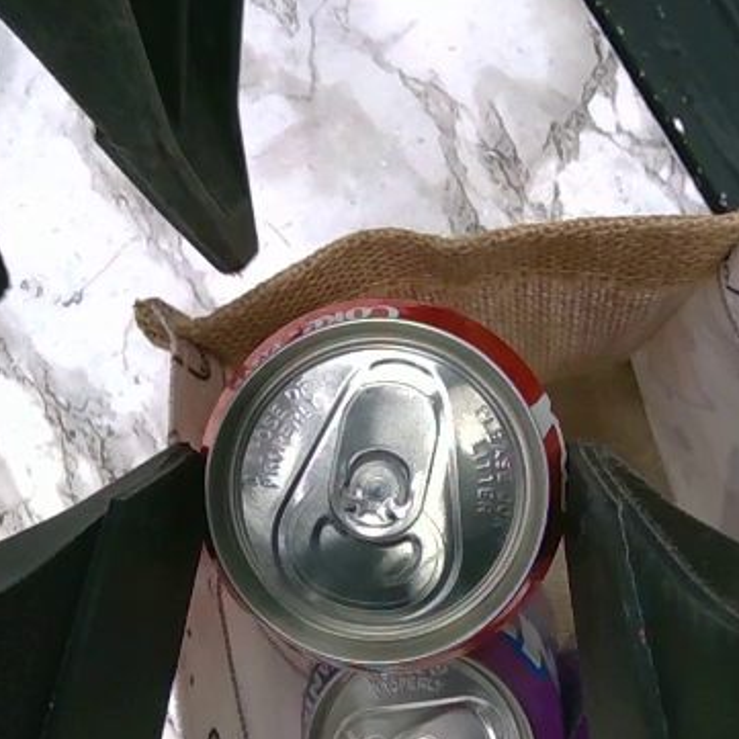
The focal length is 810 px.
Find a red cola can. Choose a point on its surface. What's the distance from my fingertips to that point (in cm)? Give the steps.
Where the fingertips would meet: at (384, 464), depth ≈ 14.9 cm
Red cola can: at (385, 447), depth ≈ 12.6 cm
Ahead = object depth - fingertip depth = 12.6 - 14.9 = -2.3 cm
Right of the fingertips ≈ 0.1 cm
Down from the fingertips ≈ -0.6 cm
Total distance = sqrt(ahead^2 + right^2 + down^2) = sqrt((-2.3)^2 + 0.1^2 + (-0.6)^2) = 2.4 cm
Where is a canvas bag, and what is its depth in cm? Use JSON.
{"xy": [672, 355], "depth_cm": 23.4}
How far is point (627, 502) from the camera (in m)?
0.110
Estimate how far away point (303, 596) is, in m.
0.125
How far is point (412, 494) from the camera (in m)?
0.125
